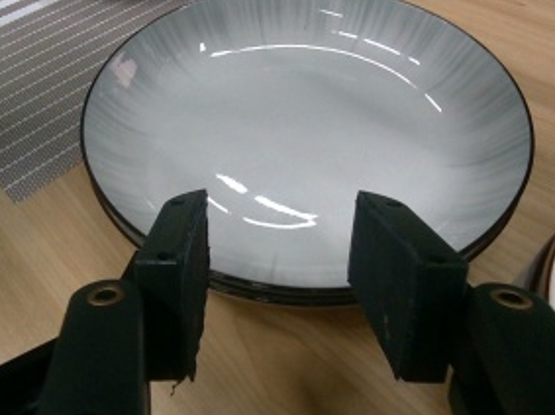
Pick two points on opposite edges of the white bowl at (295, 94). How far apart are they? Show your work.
Actual span: about 16.7 cm
Opposite edges: (85, 143), (532, 143)
Span in pixels = 532 - 85 = 447 px
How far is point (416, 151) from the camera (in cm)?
19.0
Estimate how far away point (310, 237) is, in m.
0.173
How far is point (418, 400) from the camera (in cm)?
14.2
